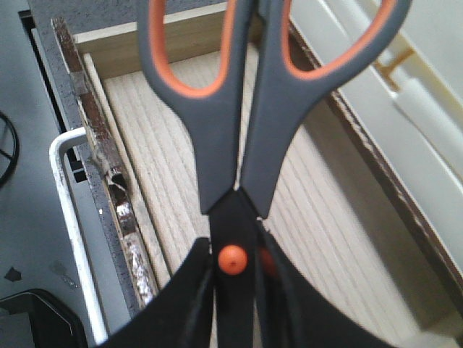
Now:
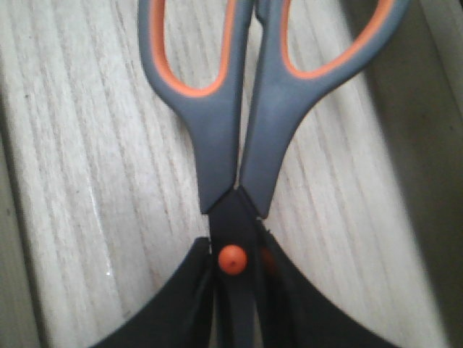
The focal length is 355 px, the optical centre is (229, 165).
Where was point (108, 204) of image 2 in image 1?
[193, 219]
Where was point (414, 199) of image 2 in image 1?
[353, 198]
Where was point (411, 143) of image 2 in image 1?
[345, 169]
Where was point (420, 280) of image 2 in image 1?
[365, 239]
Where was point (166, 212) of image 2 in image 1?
hidden
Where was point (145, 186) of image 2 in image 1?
hidden
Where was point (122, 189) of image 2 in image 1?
[199, 211]
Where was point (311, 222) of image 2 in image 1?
[298, 216]
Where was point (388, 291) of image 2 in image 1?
[347, 247]
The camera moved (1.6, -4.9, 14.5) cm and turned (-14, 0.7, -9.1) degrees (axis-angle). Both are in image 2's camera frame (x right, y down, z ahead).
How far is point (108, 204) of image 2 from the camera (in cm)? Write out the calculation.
Match in image 1: (193, 219)
Lens distortion: small
With the camera's turn undone = (193, 219) rotated by (14, -0.7, 9.1) degrees = (188, 125)
Parallax in x = 188 - 108 = 80 px
Pixels from centre = 188 - 229 = -41 px
Depth = (focal length * move right - pixels from centre * move ahead) / parallax = (355 * 1.6 - (-41) * 14.5) / 80 = (568 - (-594.5)) / 80 = 1162.5 / 80 = 14.5 cm
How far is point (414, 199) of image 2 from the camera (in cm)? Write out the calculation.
Match in image 1: (353, 198)
Lens distortion: small
With the camera's turn undone = (353, 198) rotated by (14, -0.7, 9.1) degrees = (348, 130)
Parallax in y = 130 - 199 = -69 px
Pixels from centre = 130 - 165 = -35 px
Depth = (focal length * move down - pixels from centre * move ahead) / parallax = (355 * (-4.9) - (-35) * 14.5) / (-69) = (-1739.5 - (-507.5)) / (-69) = -1232 / (-69) = 17.9 cm
